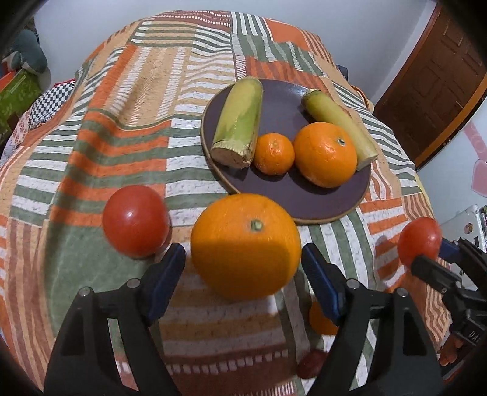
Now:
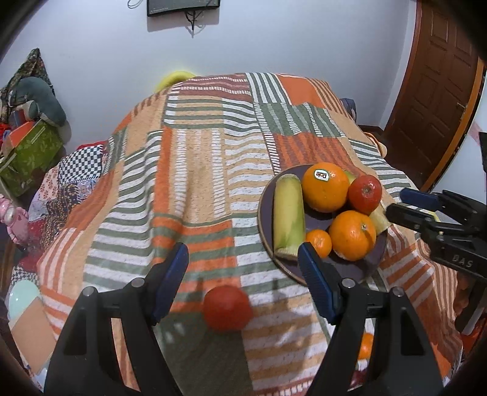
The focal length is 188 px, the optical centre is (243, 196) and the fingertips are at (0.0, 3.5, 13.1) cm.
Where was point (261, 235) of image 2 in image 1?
[201, 137]
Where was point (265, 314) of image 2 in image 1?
[189, 239]
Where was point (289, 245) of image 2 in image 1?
[229, 138]
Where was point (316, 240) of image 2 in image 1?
[271, 145]
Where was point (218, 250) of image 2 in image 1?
[148, 151]
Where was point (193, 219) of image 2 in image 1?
[132, 122]
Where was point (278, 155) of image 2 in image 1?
[246, 72]
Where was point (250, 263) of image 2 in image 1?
[181, 167]
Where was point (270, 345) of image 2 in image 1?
[189, 288]
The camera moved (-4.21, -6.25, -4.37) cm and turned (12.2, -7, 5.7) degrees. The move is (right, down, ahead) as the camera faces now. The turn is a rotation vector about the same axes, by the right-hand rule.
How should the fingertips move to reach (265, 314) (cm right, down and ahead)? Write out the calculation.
Same point in image 1: (189, 239)
Lens distortion: too large to triangulate
Estimated depth ≈ 16.8 cm
Right of the camera ≈ 2.3 cm
Down from the camera ≈ 12.3 cm
Offset = (right, down, depth) - fingertips = (2.3, 12.3, 16.8) - (0.0, 3.5, 13.1) = (2.3, 8.8, 3.7) cm
Between the fingers? no
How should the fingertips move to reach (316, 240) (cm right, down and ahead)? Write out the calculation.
Same point in image 1: (271, 145)
Lens distortion: too large to triangulate
Estimated depth ≈ 19.4 cm
Right of the camera ≈ 8.0 cm
Down from the camera ≈ 4.9 cm
Offset = (right, down, depth) - fingertips = (8.0, 4.9, 19.4) - (0.0, 3.5, 13.1) = (8.0, 1.4, 6.3) cm
Between the fingers? no
